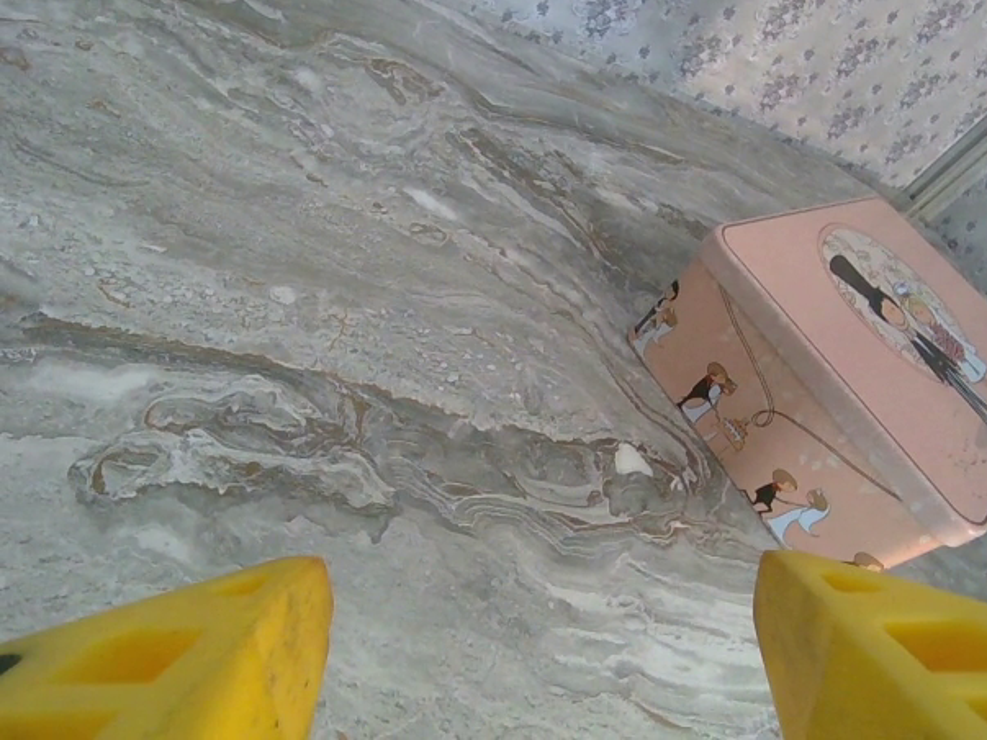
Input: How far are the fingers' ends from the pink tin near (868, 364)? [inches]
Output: 10 in
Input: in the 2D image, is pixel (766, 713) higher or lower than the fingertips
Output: lower
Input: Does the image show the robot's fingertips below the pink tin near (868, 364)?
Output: yes
